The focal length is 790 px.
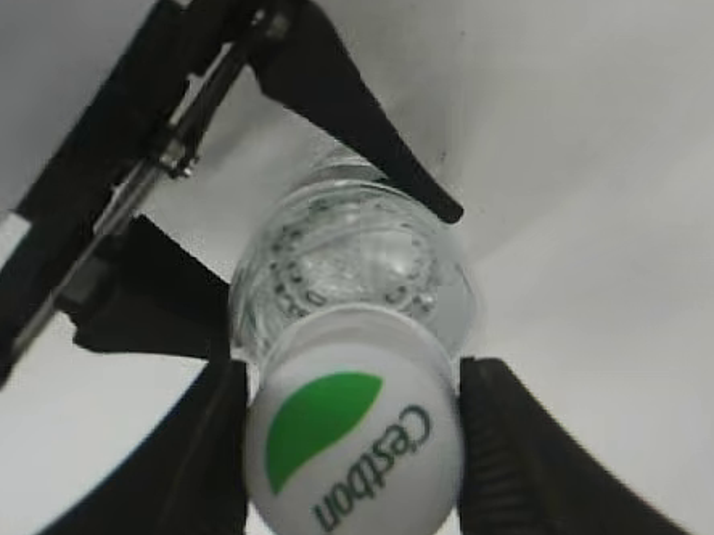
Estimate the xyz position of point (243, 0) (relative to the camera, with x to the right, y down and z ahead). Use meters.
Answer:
(-0.026, -0.061, 0.179)

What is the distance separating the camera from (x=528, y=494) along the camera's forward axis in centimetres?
8.2

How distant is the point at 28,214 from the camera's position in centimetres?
18.1

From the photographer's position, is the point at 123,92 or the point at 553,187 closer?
the point at 123,92

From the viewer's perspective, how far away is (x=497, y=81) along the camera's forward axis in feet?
0.89

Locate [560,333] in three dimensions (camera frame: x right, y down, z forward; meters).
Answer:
(0.075, 0.024, 0.290)

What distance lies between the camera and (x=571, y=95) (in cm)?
27.1

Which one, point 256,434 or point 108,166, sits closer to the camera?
point 256,434

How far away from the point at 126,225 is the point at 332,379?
12.8 centimetres

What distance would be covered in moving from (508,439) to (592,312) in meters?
0.21

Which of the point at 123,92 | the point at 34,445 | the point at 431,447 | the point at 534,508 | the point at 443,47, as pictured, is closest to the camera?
the point at 534,508

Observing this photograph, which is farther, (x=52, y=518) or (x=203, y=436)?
(x=52, y=518)

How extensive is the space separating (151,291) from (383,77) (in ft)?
0.38

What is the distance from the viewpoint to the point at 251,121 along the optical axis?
27.3 cm

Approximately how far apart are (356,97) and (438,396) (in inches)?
4.10

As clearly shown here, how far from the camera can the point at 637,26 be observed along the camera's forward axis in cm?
26.6

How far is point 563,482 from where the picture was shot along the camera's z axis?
0.274 feet

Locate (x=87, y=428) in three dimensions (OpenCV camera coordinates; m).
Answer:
(-0.101, 0.060, 0.298)

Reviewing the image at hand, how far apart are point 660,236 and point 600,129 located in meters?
0.04

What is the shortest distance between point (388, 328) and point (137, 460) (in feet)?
0.13

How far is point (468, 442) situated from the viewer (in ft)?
0.36

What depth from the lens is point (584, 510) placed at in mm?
79

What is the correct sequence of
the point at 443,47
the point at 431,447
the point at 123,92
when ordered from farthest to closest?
the point at 443,47 → the point at 123,92 → the point at 431,447
